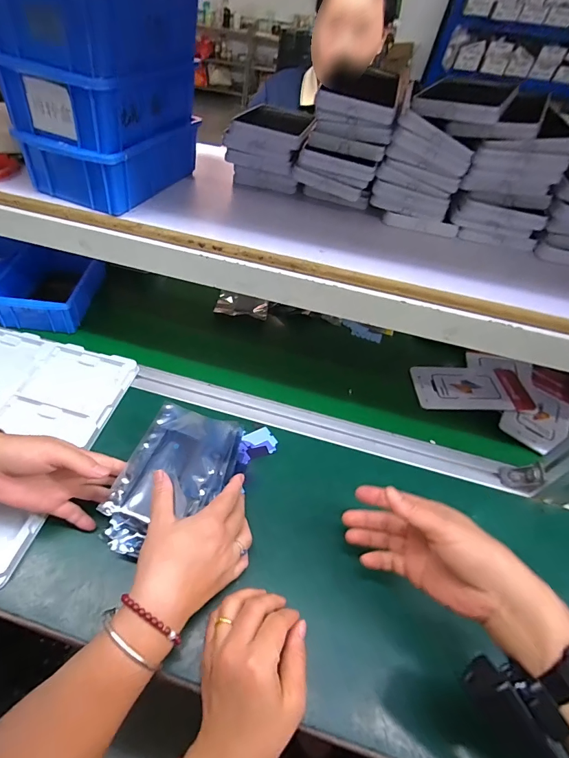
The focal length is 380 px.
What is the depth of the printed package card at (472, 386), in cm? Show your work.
Endpoints: (414, 388), (526, 390)
True size ~ 17.5 cm
Size in the image = sqrt((526 - 414)**2 + (390 - 388)**2) = 112 px
Distance from the camera = focal length * true size / size in the image = 380 * 17.5 / 112 = 59.4 cm
